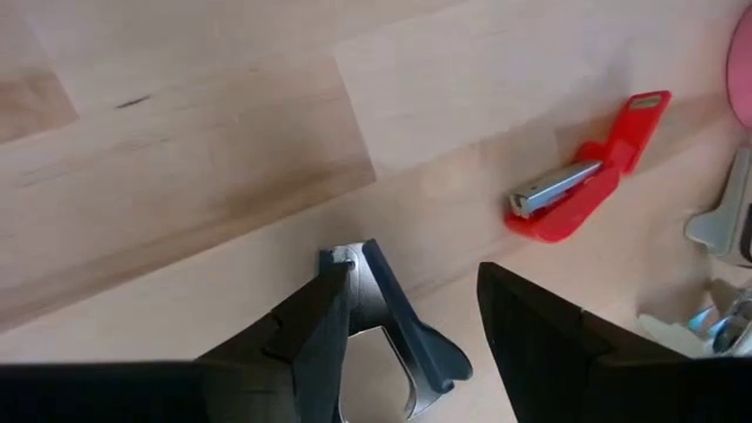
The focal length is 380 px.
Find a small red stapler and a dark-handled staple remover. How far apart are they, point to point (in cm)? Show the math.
Small red stapler: pixel (583, 176), depth ≈ 13.2 cm
Dark-handled staple remover: pixel (378, 316), depth ≈ 11.5 cm
Difference across the image ≈ 8.3 cm
Depth difference = 13.2 - 11.5 = 1.7 cm
Straight-line distance = √(difference across the image² + depth difference²) = √(8.3² + 1.7²) = 8.5 cm
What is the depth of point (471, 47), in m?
0.13
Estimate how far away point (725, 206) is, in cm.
17.0
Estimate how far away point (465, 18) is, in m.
0.12
